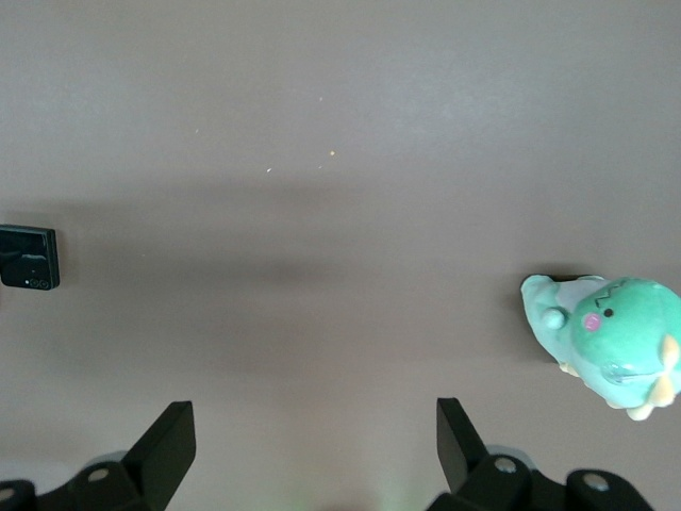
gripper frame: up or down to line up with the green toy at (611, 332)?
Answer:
Go down.
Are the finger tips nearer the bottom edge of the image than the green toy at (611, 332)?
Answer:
Yes.
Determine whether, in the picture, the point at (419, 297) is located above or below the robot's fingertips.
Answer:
The point at (419, 297) appears above the robot's fingertips in the picture.
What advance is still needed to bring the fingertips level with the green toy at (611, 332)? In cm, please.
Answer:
Still 20 cm.
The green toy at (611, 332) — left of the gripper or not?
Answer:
no
